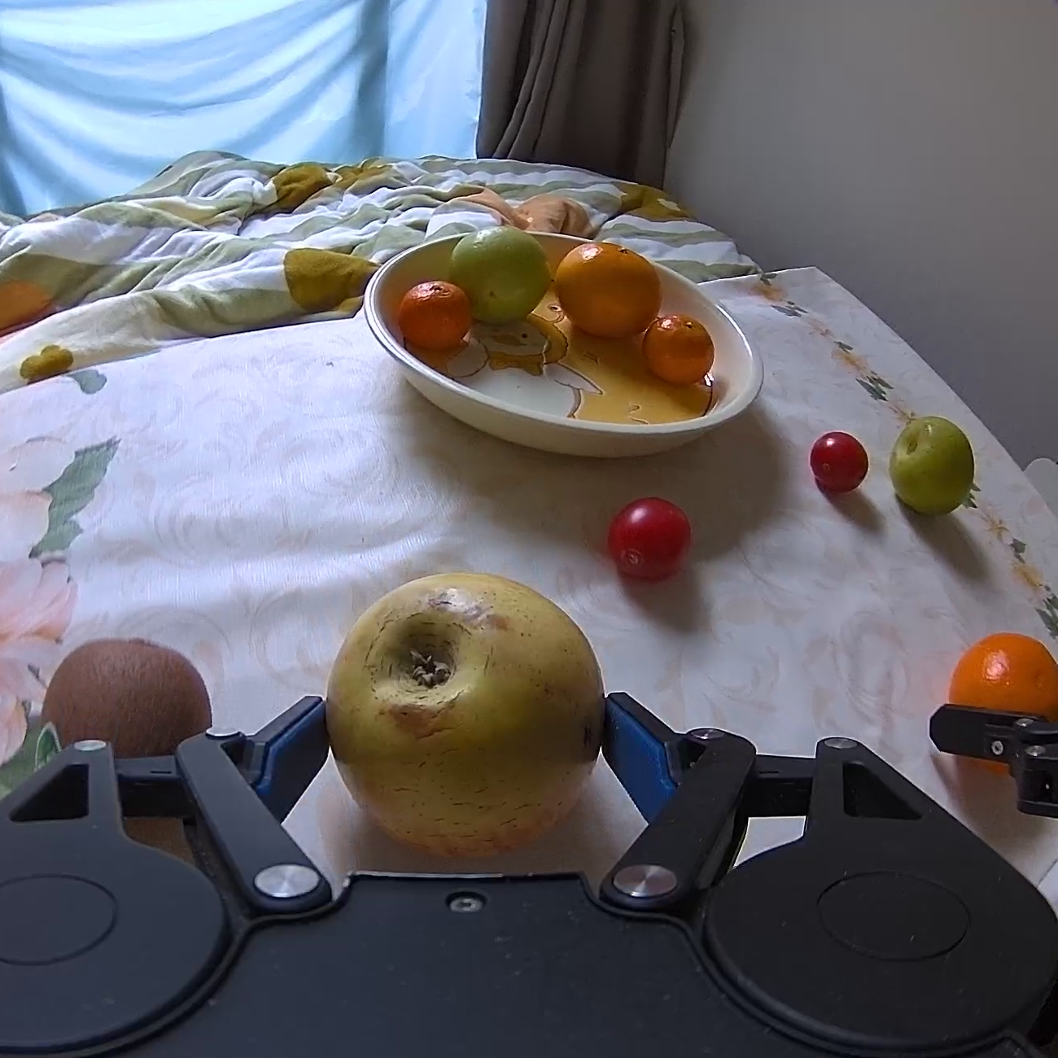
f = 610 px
> A hand sweeping in sideways from the left side of the frame would come level with which one first, the kiwi at [126, 698] or the yellow apple at [464, 714]?
the kiwi
> Is the kiwi at [126, 698]'s pixel x-coordinate less than half the image width?
yes
